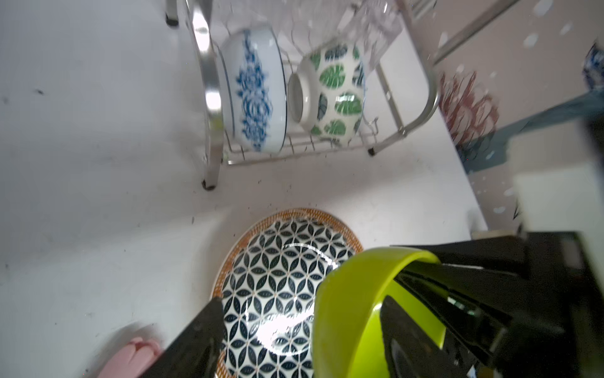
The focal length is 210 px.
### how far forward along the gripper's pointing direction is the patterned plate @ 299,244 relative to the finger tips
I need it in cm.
~15.4 cm

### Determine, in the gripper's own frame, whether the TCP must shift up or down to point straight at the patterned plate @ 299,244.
down

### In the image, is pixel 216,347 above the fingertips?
no

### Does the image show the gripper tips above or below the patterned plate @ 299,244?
below

